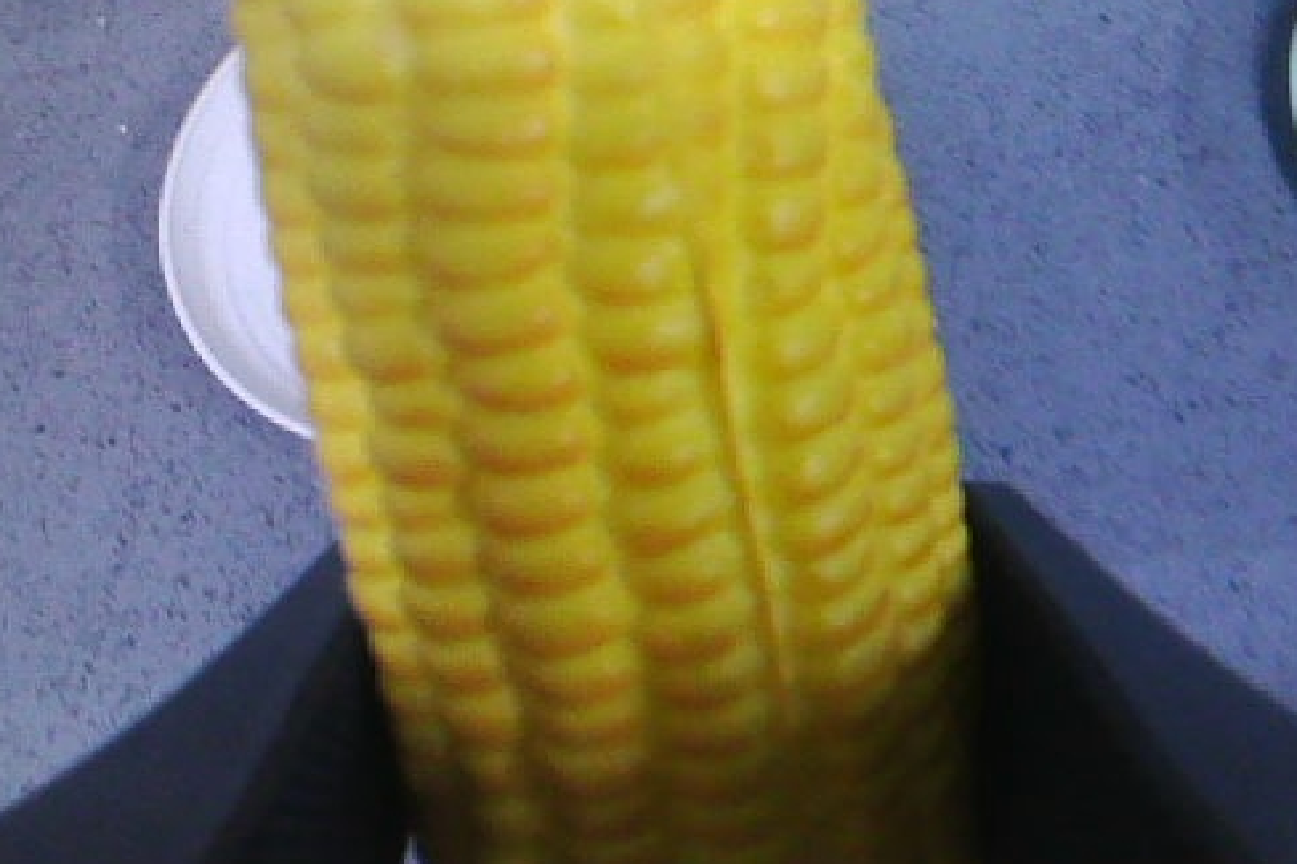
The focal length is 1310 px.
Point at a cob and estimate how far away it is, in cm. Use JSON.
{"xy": [594, 232], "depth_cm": 8.1}
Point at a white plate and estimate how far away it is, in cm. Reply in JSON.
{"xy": [216, 253], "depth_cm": 44.3}
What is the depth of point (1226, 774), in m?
0.070
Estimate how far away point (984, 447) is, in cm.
40.3
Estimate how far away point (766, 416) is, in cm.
8.6
